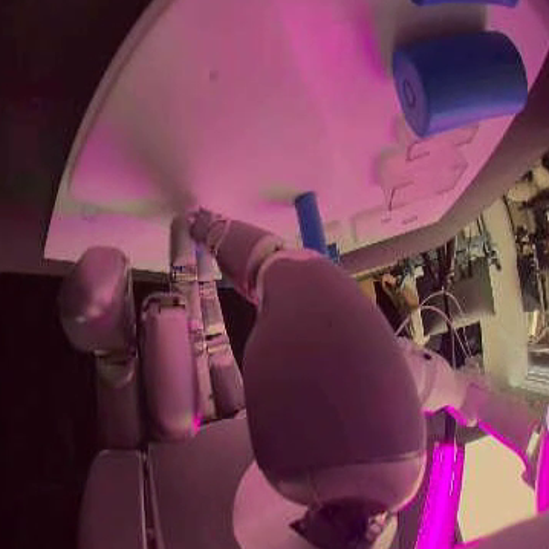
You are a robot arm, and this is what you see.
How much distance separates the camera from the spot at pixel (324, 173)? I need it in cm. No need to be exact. 14 cm.
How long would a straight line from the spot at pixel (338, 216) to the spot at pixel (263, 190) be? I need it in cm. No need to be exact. 10 cm.
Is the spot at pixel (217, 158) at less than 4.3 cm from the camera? No.
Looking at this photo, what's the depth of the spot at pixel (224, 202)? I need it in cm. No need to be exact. 14 cm.
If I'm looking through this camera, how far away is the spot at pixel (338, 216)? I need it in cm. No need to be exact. 21 cm.
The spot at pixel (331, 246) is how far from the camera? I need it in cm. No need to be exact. 28 cm.
